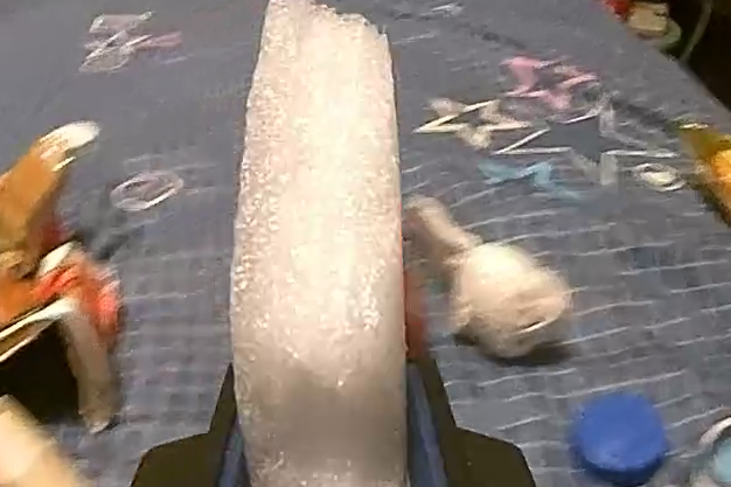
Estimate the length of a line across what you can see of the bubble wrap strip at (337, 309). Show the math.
True span ≈ 2.7 cm
Opposite edges: (229, 311), (406, 308)
Apparent span = √((406 − 229)² + (311 − 308)²) = 177 px
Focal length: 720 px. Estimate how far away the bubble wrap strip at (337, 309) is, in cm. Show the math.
Distance from the camera = focal length × true span / apparent span = 720 × 2.7 / 177 = 11.0 cm
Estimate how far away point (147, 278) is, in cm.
36.9
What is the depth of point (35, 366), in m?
0.281
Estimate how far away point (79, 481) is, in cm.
24.4
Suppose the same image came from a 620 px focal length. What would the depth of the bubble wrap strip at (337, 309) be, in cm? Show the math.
Distance from the camera = focal length × true span / apparent span = 620 × 2.7 / 177 = 9.5 cm
